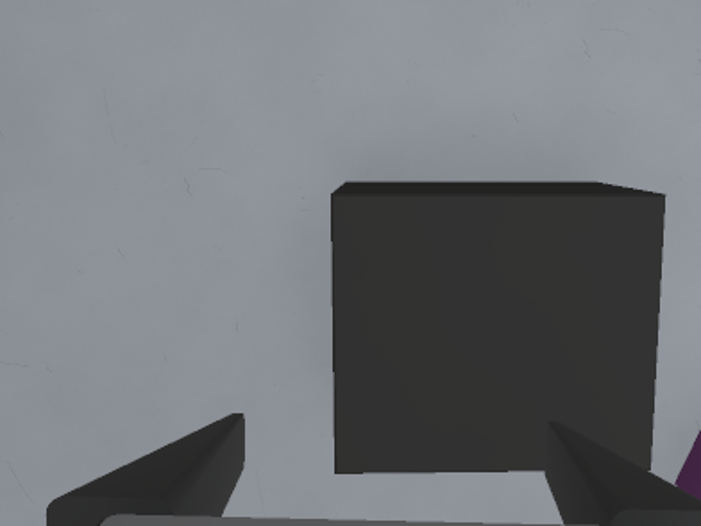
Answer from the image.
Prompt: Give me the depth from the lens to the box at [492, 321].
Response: ~19.7 centimeters

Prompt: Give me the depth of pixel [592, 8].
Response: ~24.5 centimeters

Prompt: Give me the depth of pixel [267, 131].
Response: ~26.1 centimeters

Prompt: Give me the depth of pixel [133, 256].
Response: ~27.2 centimeters

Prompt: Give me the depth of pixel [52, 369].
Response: ~28.2 centimeters

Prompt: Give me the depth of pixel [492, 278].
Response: ~19.4 centimeters

